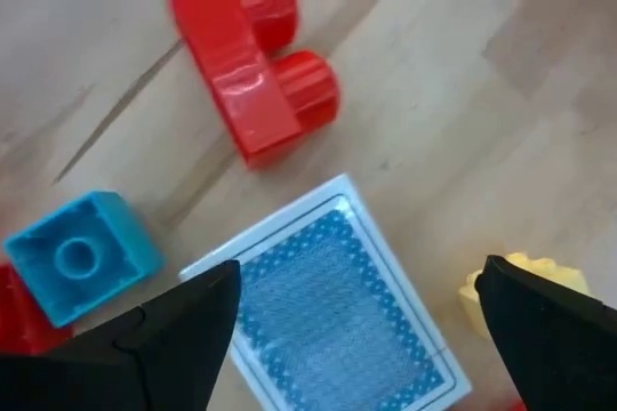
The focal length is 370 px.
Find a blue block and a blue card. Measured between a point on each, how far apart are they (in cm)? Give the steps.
Blue block: pixel (85, 252), depth ≈ 11.9 cm
Blue card: pixel (338, 346), depth ≈ 12.8 cm
Gap across the image ≈ 8.9 cm
Depth gap = 12.8 - 11.9 = 0.9 cm
Straight-line distance = √(gap across the image² + depth gap²) = √(8.9² + 0.9²) = 8.9 cm
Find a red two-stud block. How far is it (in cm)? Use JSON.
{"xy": [274, 96], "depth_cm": 11.2}
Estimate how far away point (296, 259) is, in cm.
12.5
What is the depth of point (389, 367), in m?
0.129
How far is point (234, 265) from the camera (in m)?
0.101
